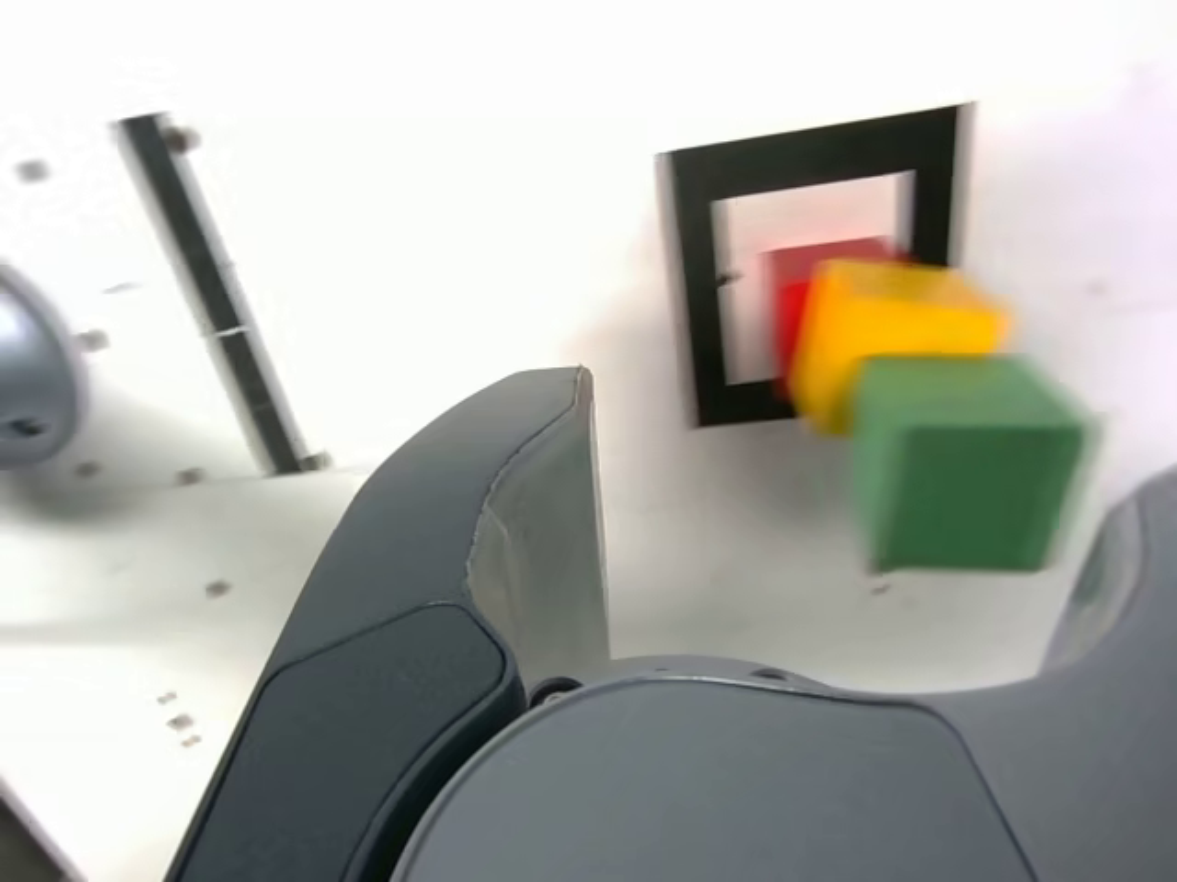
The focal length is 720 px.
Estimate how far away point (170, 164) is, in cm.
26.0
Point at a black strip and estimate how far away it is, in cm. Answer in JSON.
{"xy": [212, 294], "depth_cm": 28.3}
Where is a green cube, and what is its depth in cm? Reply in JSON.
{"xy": [959, 458], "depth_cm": 15.5}
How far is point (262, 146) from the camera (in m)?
0.25
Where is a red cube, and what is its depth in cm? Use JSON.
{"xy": [802, 294], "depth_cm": 22.1}
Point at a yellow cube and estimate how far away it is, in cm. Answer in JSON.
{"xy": [896, 329], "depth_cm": 18.4}
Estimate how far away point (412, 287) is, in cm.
27.4
